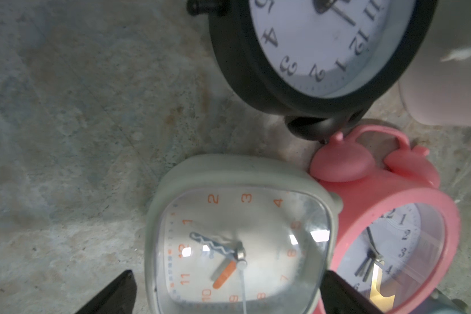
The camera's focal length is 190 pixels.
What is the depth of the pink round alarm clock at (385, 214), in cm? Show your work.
Actual size ~ 12.1 cm
Endpoints: (314, 156), (448, 266)
Size in the image = sqrt((448 - 314)**2 + (266 - 156)**2) = 173 px
Distance from the camera = focal length * actual size / size in the image = 190 * 12.1 / 173 = 13.3 cm
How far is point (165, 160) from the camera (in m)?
0.111
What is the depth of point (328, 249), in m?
0.097
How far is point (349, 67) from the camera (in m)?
0.086
